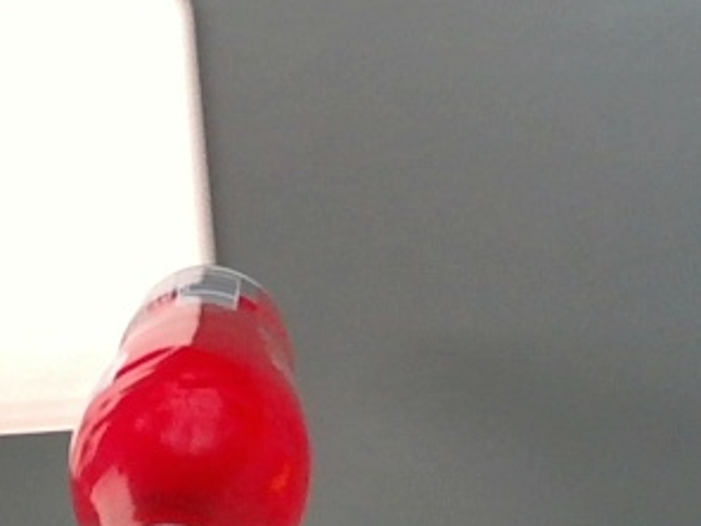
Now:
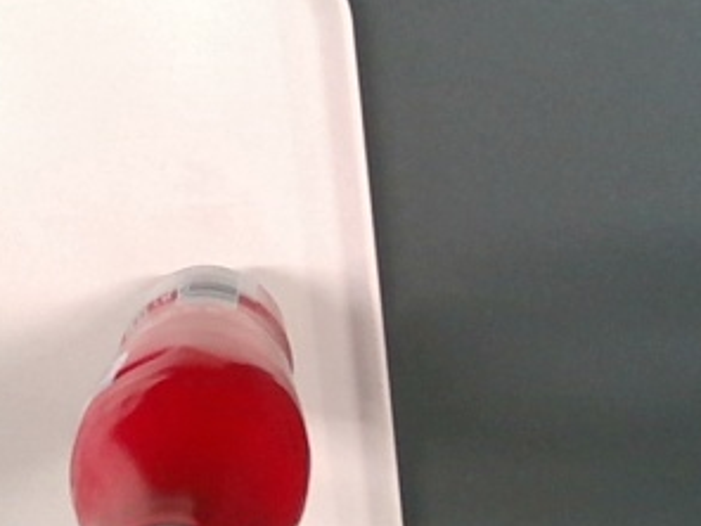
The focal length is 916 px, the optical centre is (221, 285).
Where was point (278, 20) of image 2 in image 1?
[87, 25]
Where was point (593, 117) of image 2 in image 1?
[263, 90]
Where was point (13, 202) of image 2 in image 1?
out of view
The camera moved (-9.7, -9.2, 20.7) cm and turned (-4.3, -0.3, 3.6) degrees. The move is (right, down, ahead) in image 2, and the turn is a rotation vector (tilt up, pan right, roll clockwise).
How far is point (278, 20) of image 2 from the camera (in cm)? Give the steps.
In image 1: (87, 25)
Lens distortion: small
Without the rotation = (87, 25) rotated by (4.3, 0.3, -3.6) degrees = (70, -42)
Disparity in x = 70 − 278 = -208 px
Pixels from centre = 70 − 221 = -151 px
Depth = (focal length × move right − pixels from centre × move ahead) / disparity = (916 × (-9.7) − (-151) × 20.7) / (-208) = (-8885.2 − (-3125.7)) / (-208) = -5759.5 / (-208) = 27.7 cm
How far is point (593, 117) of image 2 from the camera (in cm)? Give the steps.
In image 1: (263, 90)
Lens distortion: small
Without the rotation = (263, 90) rotated by (4.3, 0.3, -3.6) degrees = (254, 14)
Disparity in x = 254 − 593 = -339 px
Pixels from centre = 254 − 221 = 33 px
Depth = (focal length × move right − pixels from centre × move ahead) / disparity = (916 × (-9.7) − 33 × 20.7) / (-339) = (-8885.2 − 683.1) / (-339) = -9568.3 / (-339) = 28.2 cm
